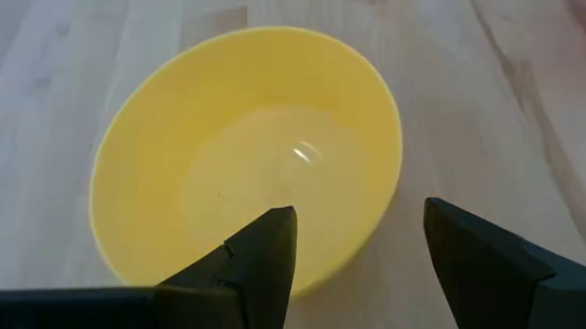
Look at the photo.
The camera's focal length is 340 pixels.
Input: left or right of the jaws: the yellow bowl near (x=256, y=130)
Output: left
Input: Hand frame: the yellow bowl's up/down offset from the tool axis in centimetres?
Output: up by 0.5 centimetres
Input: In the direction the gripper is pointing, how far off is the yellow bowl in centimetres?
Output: roughly 7.2 centimetres
